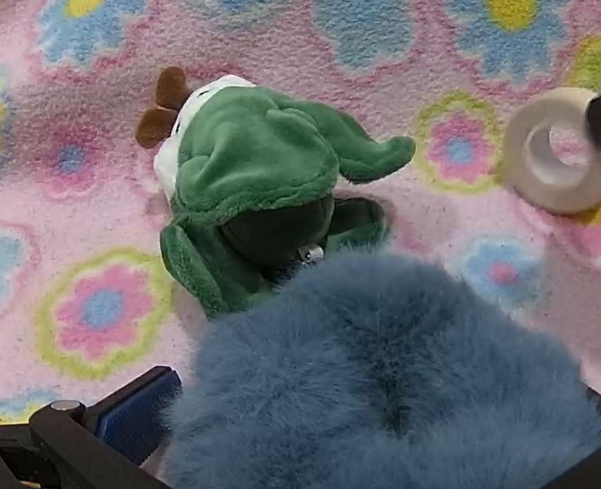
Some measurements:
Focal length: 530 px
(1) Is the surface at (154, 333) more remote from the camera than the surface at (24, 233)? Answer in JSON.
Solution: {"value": false}
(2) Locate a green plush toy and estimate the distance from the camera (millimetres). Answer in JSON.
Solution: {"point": [266, 190], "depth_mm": 136}
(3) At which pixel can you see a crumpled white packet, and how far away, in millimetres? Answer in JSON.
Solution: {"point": null, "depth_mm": null}
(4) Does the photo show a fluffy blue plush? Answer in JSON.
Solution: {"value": true}
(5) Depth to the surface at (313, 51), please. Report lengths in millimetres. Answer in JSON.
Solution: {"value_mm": 214}
